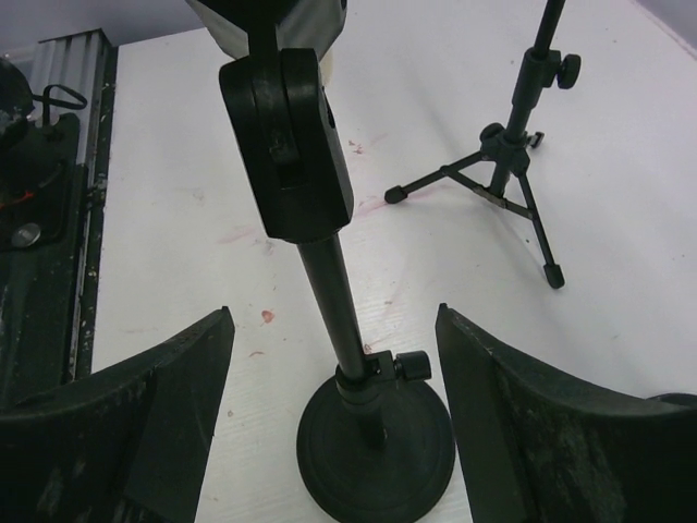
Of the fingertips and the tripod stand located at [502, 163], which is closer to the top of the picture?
The tripod stand located at [502, 163] is nearer the top of the picture than the fingertips.
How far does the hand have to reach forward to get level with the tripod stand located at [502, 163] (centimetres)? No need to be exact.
Approximately 21 centimetres.
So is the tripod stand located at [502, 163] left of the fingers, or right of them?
For the tripod stand located at [502, 163], it's right.
